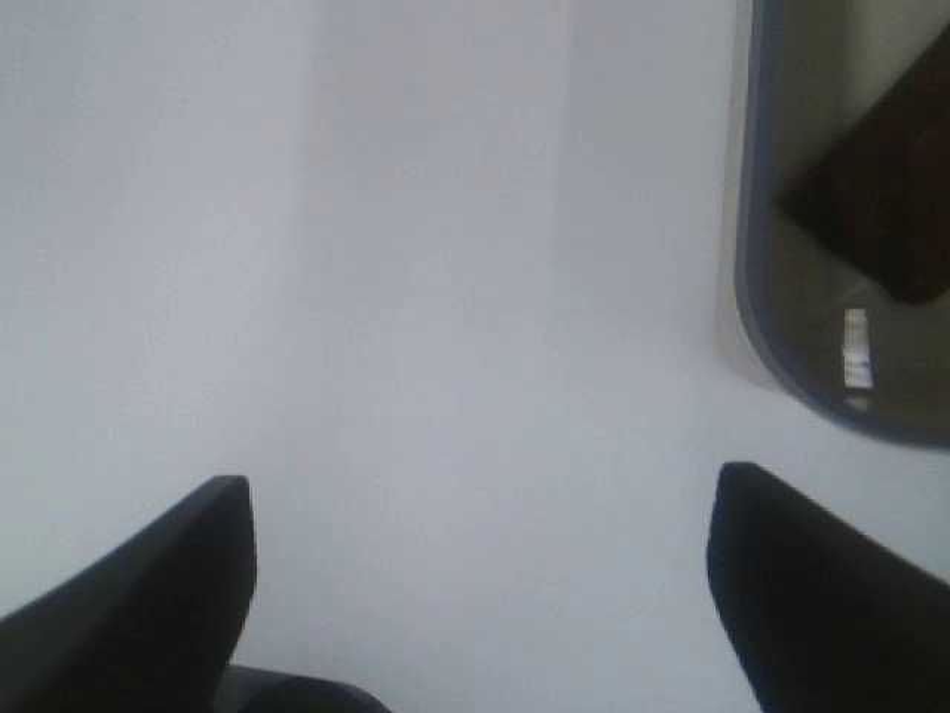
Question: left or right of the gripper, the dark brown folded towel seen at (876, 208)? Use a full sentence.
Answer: Compared with the jaws, the dark brown folded towel seen at (876, 208) is off to the right.

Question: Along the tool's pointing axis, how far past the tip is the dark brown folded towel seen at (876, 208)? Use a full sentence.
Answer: The forward distance from the fingertips along the gripper's pointing direction to the dark brown folded towel seen at (876, 208) is 27cm.

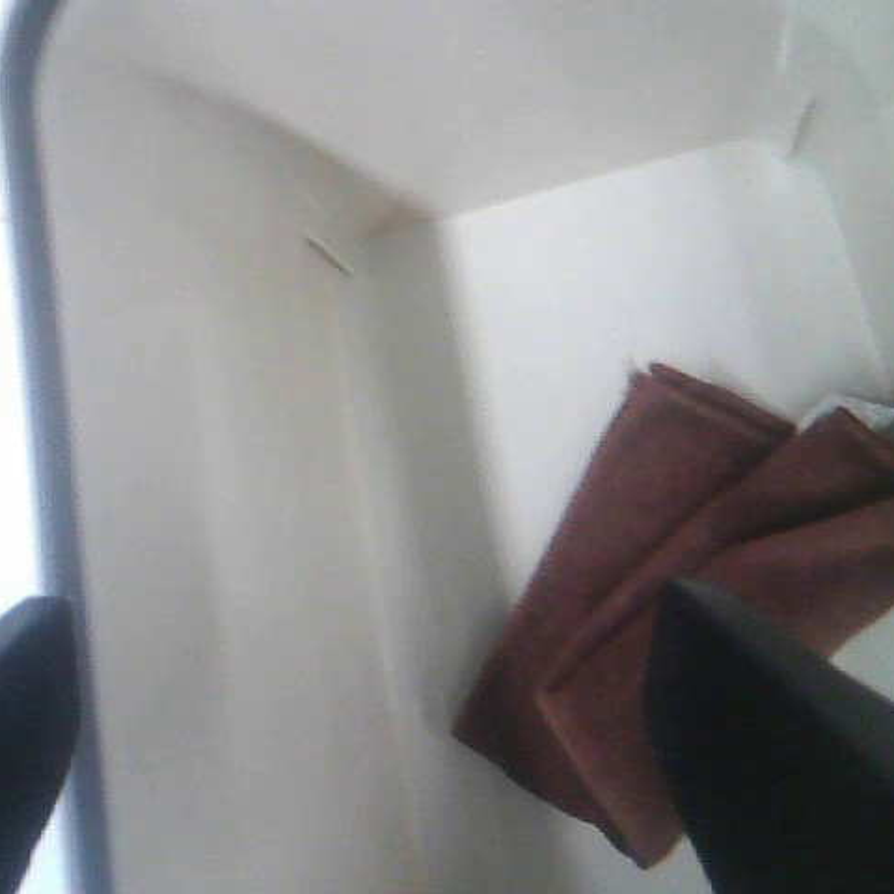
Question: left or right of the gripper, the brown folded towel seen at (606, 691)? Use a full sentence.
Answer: Compared with the jaws, the brown folded towel seen at (606, 691) is off to the right.

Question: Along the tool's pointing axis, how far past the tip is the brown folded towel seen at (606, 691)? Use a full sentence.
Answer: The forward distance from the fingertips along the gripper's pointing direction to the brown folded towel seen at (606, 691) is 19cm.

